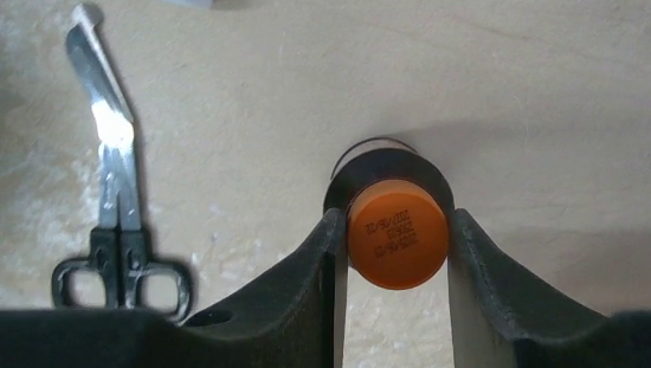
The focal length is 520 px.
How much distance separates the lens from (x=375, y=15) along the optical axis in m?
0.225

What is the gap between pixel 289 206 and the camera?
0.244 meters

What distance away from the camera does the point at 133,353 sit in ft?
0.117

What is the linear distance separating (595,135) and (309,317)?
203 millimetres

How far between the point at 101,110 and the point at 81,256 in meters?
0.068

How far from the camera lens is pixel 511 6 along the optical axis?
0.219 m

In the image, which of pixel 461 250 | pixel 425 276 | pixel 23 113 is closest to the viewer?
pixel 461 250

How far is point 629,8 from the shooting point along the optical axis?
215 mm

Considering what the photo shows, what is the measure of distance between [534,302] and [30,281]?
25.0 centimetres

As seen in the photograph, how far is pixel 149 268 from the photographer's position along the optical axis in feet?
0.824

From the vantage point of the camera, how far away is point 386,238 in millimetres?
138

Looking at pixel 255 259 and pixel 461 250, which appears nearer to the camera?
pixel 461 250

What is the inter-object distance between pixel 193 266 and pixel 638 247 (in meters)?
0.215

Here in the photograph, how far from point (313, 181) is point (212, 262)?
61 millimetres

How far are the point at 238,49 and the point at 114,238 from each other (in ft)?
0.334

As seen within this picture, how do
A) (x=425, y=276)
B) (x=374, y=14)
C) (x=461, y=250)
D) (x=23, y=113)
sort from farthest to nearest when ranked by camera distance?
1. (x=23, y=113)
2. (x=374, y=14)
3. (x=425, y=276)
4. (x=461, y=250)

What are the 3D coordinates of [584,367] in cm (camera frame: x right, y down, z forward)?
(2.0, 1.5, 3.8)

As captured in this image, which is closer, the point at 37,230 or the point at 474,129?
the point at 474,129

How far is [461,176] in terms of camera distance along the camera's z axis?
0.235 metres

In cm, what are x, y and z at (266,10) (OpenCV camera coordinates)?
(-2.5, -7.6, 22.9)

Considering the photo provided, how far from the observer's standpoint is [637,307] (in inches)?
9.40

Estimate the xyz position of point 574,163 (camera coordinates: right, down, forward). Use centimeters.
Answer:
(11.8, -0.9, 22.9)

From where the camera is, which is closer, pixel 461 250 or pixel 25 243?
pixel 461 250
